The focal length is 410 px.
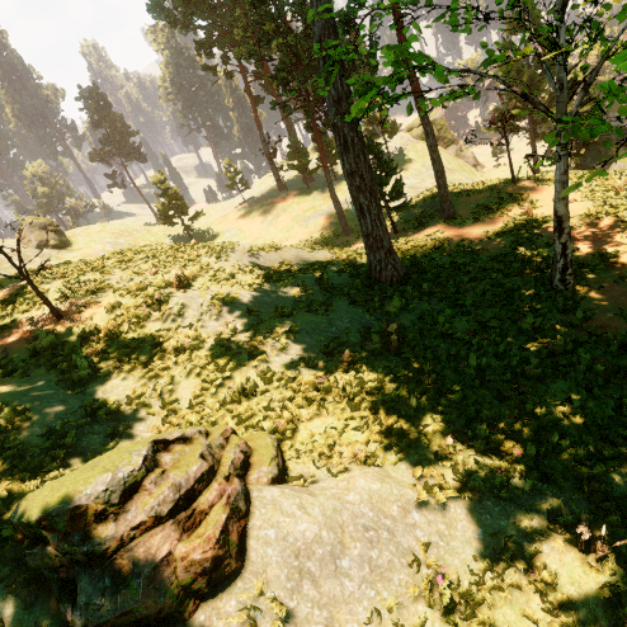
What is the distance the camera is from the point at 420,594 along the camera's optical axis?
19.6 ft

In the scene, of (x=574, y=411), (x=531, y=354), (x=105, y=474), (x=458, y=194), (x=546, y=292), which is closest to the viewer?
(x=105, y=474)

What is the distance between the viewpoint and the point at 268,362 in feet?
33.9

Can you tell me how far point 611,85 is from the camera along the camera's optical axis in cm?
642

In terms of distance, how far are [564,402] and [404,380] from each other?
3337 millimetres

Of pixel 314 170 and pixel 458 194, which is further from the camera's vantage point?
pixel 314 170

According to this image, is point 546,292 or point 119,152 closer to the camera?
point 546,292

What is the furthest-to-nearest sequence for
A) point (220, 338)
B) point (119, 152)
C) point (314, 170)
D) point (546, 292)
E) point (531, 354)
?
1. point (119, 152)
2. point (314, 170)
3. point (546, 292)
4. point (220, 338)
5. point (531, 354)

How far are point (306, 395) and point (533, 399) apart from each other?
192 inches

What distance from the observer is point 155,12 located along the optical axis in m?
42.5

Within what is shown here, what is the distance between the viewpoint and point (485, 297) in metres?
12.6

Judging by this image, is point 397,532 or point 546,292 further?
point 546,292

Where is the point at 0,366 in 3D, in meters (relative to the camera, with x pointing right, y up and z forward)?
(-8.28, -1.40, 11.27)

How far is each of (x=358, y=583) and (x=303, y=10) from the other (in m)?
32.7

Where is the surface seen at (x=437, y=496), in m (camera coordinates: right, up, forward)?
(2.04, -3.00, 6.57)

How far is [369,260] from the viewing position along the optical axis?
14382mm

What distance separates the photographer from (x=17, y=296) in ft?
47.6

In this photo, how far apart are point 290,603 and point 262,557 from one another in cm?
69

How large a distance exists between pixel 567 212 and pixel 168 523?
1192cm

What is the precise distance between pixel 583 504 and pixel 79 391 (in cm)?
1040

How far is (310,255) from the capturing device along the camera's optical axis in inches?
725

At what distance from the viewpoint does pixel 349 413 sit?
8.68 m

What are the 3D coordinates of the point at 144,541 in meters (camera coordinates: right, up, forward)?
(-2.12, -2.87, 5.27)
